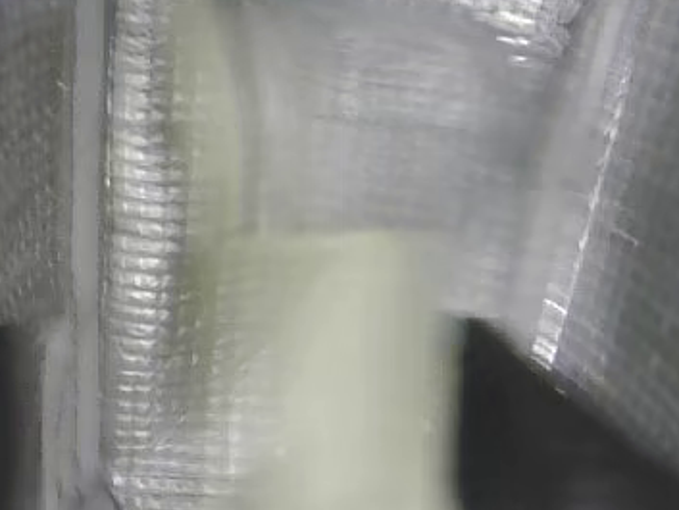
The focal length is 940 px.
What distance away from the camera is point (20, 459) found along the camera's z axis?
12.0 centimetres

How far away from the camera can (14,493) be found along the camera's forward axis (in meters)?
0.118

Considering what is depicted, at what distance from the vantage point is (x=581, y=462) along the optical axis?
0.089 m

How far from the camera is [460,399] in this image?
0.393 feet

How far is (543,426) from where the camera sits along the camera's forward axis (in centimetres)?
9.6

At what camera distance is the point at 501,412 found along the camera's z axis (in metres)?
0.106

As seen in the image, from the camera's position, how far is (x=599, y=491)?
0.085 metres
